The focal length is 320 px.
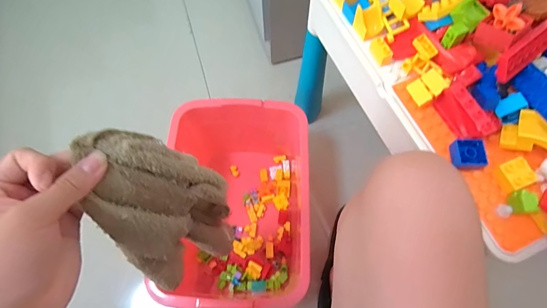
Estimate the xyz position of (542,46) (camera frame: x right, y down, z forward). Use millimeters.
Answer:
(333, -133, 387)

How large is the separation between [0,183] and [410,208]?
0.33 m

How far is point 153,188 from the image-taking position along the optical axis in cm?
27.6

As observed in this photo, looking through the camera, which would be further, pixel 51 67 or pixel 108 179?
pixel 51 67

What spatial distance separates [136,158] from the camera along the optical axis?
25.5cm

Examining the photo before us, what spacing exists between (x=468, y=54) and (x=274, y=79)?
655 mm

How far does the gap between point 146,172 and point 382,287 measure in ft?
0.77

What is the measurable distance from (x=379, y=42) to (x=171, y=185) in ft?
1.07

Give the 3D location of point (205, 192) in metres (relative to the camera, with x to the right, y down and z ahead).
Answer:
(-0.072, 0.040, 0.345)

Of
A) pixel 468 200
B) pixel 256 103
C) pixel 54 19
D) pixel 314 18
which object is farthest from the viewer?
pixel 54 19

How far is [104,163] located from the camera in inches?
9.65

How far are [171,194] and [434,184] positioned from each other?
0.25m

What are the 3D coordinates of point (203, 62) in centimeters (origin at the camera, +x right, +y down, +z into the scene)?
(-21.0, -27.6, 98.3)

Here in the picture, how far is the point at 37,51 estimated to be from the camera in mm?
1131

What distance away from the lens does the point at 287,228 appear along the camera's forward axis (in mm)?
758

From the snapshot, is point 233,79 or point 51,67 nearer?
point 233,79

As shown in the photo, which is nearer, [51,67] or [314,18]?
[314,18]

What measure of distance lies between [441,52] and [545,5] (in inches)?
6.05

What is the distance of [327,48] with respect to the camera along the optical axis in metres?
0.56

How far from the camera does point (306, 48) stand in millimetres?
673

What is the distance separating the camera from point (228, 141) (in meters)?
0.78

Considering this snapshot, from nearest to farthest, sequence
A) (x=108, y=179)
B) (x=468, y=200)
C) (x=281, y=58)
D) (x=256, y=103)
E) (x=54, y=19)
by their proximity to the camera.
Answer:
1. (x=108, y=179)
2. (x=468, y=200)
3. (x=256, y=103)
4. (x=281, y=58)
5. (x=54, y=19)

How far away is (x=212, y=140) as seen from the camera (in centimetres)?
76.5
